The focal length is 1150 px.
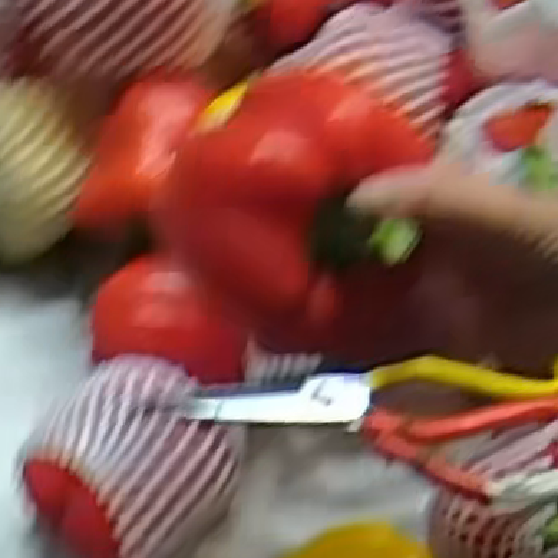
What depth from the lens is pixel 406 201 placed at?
40.4cm

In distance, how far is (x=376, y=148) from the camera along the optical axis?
16.20 inches

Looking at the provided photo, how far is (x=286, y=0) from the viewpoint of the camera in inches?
25.98

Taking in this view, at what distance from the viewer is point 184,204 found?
39.7cm

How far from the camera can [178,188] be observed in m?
0.397

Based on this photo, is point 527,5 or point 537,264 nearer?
point 537,264

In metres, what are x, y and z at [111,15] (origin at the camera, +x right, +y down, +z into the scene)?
(-0.086, -0.133, 0.599)

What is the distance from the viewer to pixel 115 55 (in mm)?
608

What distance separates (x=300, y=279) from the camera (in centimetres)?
40.8

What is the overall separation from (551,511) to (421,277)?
164 millimetres

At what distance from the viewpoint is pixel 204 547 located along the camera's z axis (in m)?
0.596

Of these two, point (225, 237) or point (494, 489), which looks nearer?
point (225, 237)

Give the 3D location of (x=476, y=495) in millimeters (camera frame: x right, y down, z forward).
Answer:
(94, 102, 544)

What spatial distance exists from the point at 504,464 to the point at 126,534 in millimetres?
182

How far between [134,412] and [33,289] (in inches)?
6.40

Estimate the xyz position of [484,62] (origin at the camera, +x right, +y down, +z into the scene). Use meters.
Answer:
(0.101, -0.106, 0.594)

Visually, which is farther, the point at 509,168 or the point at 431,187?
the point at 509,168

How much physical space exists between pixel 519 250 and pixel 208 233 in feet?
0.366

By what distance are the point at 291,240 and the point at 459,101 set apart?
0.784 feet

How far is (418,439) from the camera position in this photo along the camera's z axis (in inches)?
21.79

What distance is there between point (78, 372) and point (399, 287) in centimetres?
28.7
